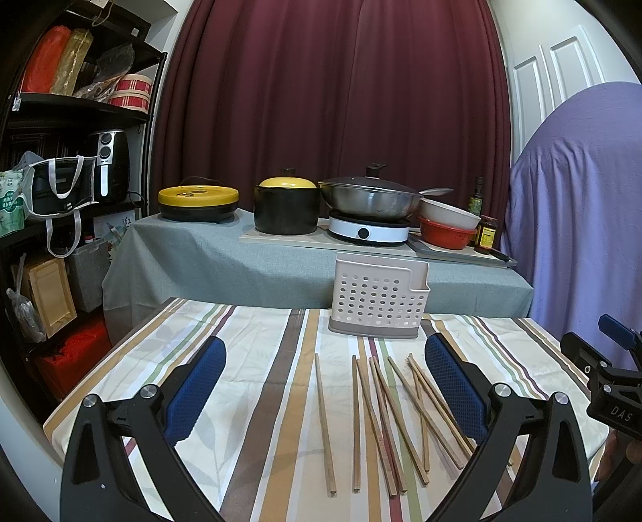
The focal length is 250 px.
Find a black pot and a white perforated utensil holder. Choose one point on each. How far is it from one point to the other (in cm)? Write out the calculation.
Black pot: at (286, 203), depth ≈ 69.4 cm
White perforated utensil holder: at (380, 296), depth ≈ 44.2 cm
Difference in the image plane ≈ 32.3 cm
Depth difference = 69.4 − 44.2 = 25.2 cm
Distance = √(difference in the image plane² + depth difference²) = √(32.3² + 25.2²) = 41.0 cm
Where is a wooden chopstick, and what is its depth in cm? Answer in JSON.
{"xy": [326, 448], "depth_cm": 22.7}
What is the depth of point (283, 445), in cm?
22.7
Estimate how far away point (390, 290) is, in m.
0.436
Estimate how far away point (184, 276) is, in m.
0.643
